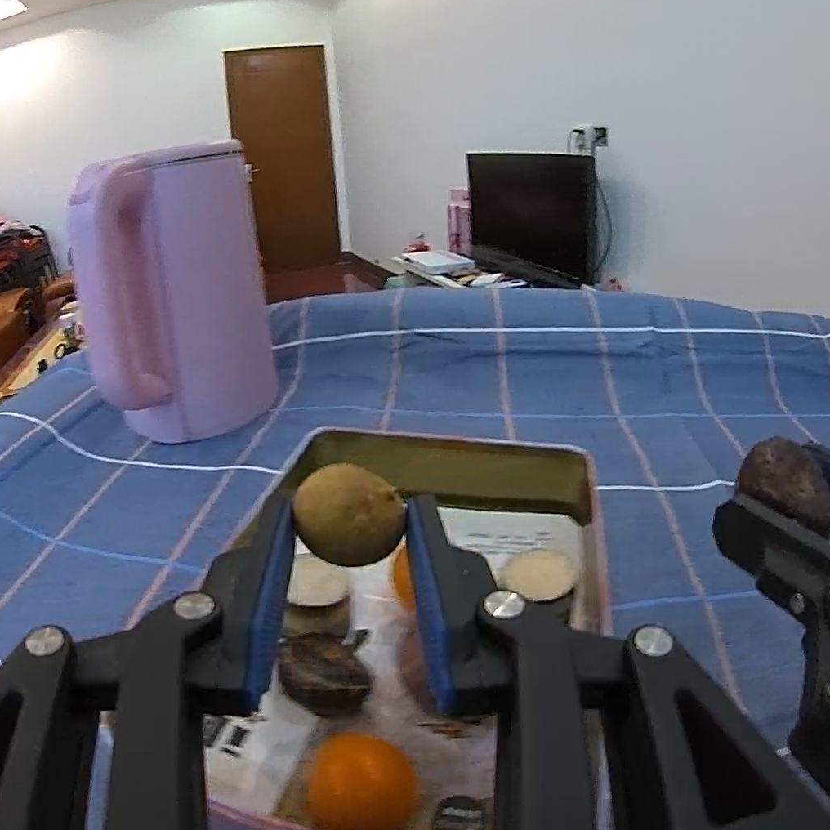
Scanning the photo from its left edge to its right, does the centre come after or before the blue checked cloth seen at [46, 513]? after
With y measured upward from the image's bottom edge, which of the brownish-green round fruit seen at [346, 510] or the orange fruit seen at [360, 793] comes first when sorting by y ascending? the orange fruit
